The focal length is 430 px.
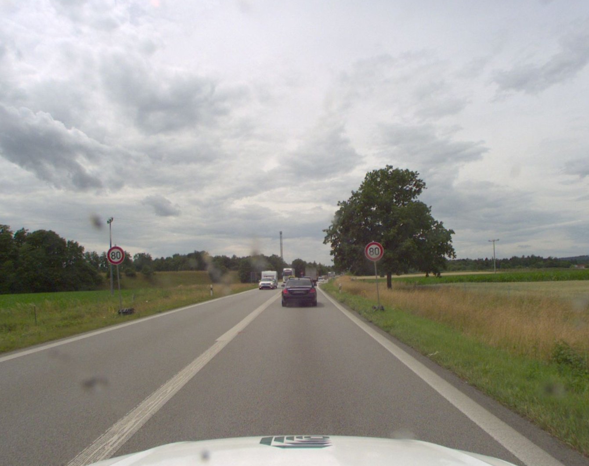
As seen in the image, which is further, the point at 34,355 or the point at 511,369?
the point at 34,355

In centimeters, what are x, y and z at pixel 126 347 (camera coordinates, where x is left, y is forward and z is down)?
(378, 933, 254)

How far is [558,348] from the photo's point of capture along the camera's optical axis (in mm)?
7948

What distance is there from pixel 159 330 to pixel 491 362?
915 centimetres

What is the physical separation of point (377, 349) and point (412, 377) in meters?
2.42

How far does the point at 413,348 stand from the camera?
28.1ft

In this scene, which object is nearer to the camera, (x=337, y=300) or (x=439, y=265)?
(x=337, y=300)

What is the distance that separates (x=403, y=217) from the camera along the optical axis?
36.9 meters

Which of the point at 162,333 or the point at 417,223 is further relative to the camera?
the point at 417,223

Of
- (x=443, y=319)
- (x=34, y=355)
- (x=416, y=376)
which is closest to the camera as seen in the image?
(x=416, y=376)

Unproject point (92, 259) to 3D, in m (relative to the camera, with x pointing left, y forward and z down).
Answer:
(8.26, 17.27, 1.07)

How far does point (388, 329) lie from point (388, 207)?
3033cm

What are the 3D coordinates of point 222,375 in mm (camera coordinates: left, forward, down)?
(1136, 6572, 2228)

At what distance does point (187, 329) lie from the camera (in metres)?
12.7

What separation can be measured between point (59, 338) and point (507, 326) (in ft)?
37.8

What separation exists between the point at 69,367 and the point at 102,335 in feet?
14.5

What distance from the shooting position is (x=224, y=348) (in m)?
8.96

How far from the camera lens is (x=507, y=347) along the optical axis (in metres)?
9.63

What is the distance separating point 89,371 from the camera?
6.93 metres

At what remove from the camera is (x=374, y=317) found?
14005 mm

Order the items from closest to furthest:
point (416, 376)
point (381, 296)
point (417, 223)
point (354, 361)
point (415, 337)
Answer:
point (416, 376) → point (354, 361) → point (415, 337) → point (381, 296) → point (417, 223)

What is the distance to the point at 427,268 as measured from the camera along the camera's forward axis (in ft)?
132

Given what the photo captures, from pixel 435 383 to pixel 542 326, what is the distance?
13.4 feet
